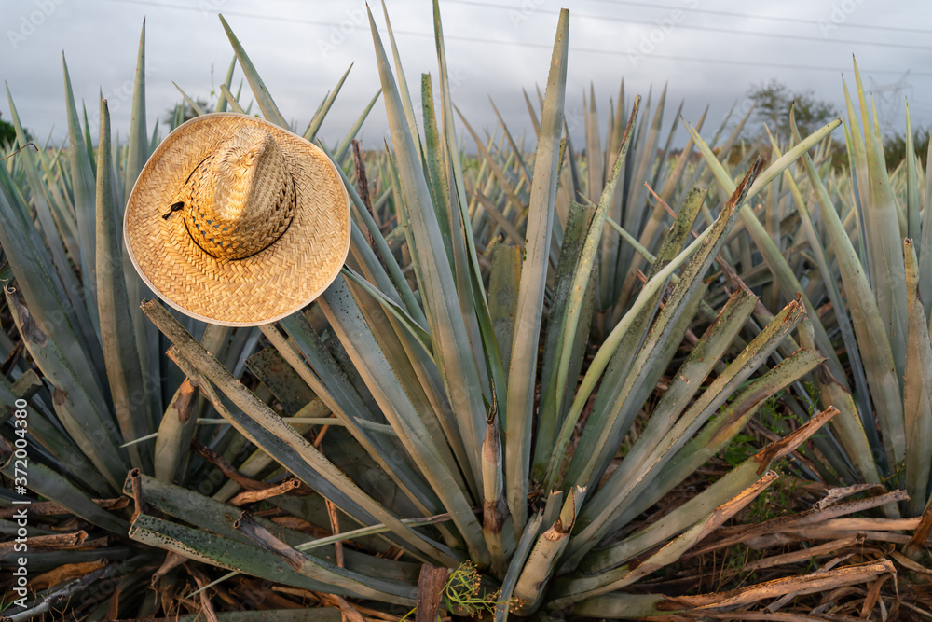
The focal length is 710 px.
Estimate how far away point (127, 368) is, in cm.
149.4
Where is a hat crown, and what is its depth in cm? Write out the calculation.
Position in the image: (240, 196)
Edge pixels: (216, 256), (266, 131)
Size in the image = sqrt((266 - 216)^2 + (256 - 131)^2) = 135 px
Physical size: about 22.1 cm
Depth = focal length * physical size / size in the image = 710 * 22.1 / 135 = 116.2 cm
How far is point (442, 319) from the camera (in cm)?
117.1
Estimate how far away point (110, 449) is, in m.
1.472
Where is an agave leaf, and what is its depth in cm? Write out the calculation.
Position in the image: (535, 282)
Edge pixels: (516, 535), (565, 9)
Size in the image = sqrt((565 - 516)^2 + (535 - 9)^2) = 528 px
Physical size: about 84.7 cm
Depth = focal length * physical size / size in the image = 710 * 84.7 / 528 = 113.9 cm
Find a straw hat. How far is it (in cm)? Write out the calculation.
Position in the image: (237, 221)
Edge pixels: (127, 208), (349, 234)
Size in the image = sqrt((349 - 127)^2 + (234 - 208)^2) = 224 px
Physical size: about 38.7 cm
Depth = focal length * physical size / size in the image = 710 * 38.7 / 224 = 122.7 cm
